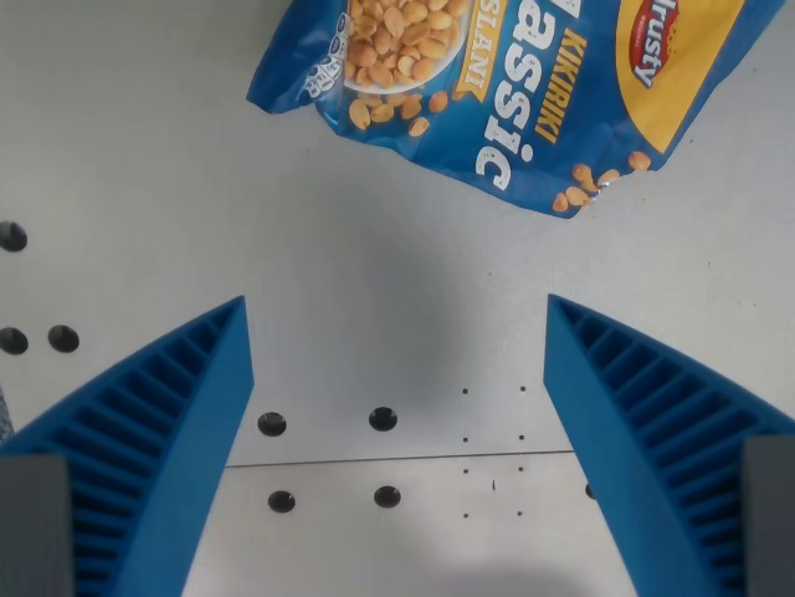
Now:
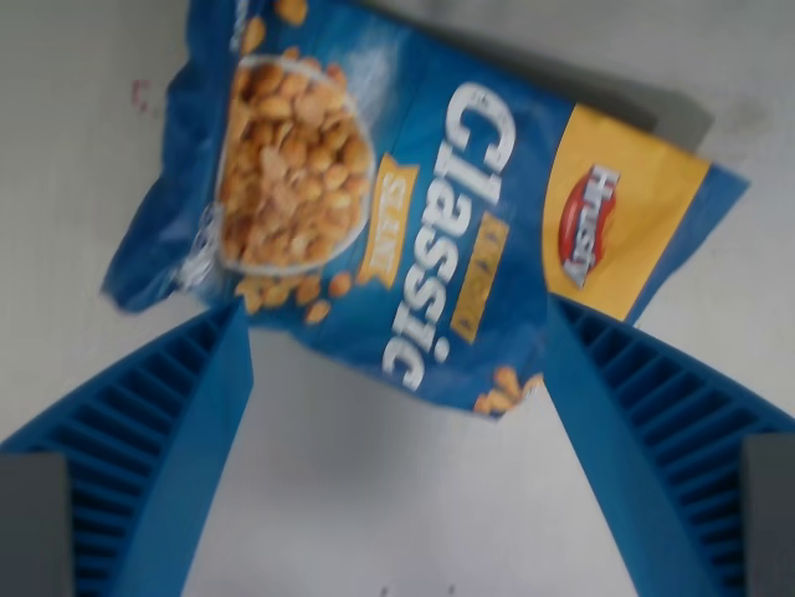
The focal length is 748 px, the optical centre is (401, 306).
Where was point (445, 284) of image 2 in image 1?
[530, 94]
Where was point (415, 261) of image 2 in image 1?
[505, 76]
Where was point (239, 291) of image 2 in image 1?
[352, 109]
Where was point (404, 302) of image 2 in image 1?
[494, 114]
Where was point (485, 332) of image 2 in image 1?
[564, 135]
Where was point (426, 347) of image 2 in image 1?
[513, 152]
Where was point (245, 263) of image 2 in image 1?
[359, 83]
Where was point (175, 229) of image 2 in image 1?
[313, 35]
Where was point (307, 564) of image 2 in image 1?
[400, 367]
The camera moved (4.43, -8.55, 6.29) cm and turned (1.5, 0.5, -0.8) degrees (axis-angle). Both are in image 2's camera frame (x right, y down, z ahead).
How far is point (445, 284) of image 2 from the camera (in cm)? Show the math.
Match in image 1: (530, 94)
Lens distortion: small
With the camera's turn undone = (530, 94) rotated by (-1.5, -0.5, 0.8) degrees = (525, 117)
Parallax in y = 117 - 284 = -167 px
Pixels from centre = 117 - 306 = -189 px
Depth = (focal length × move down - pixels from centre × move ahead) / parallax = (748 × (-8.55) - (-189) × 6.29) / (-167) = (-6395.4 - (-1188.81)) / (-167) = -5206.59 / (-167) = 31.2 cm
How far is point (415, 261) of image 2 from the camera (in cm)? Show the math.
Match in image 1: (505, 76)
Lens distortion: small
With the camera's turn undone = (505, 76) rotated by (-1.5, -0.5, 0.8) degrees = (501, 99)
Parallax in y = 99 - 261 = -162 px
Pixels from centre = 99 - 306 = -207 px
Depth = (focal length × move down - pixels from centre × move ahead) / parallax = (748 × (-8.55) - (-207) × 6.29) / (-162) = (-6395.4 - (-1302.03)) / (-162) = -5093.37 / (-162) = 31.4 cm
